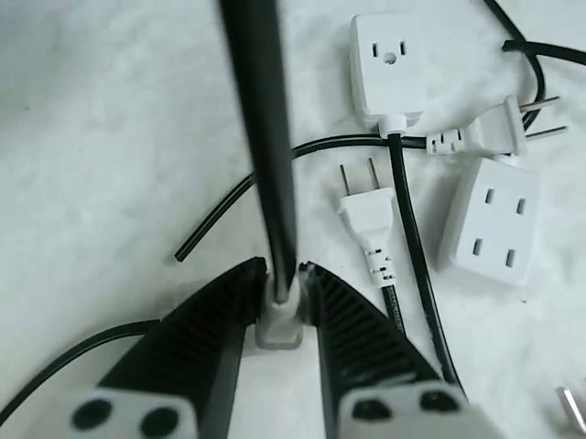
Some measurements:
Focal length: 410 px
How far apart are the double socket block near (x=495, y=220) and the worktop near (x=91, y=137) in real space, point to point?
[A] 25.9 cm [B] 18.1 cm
[B]

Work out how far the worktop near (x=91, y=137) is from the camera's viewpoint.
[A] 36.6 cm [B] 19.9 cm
[B]

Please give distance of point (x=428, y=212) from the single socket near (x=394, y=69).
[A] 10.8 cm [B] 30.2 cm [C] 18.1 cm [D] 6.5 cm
[D]

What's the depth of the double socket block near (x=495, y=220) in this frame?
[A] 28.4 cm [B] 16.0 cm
[B]

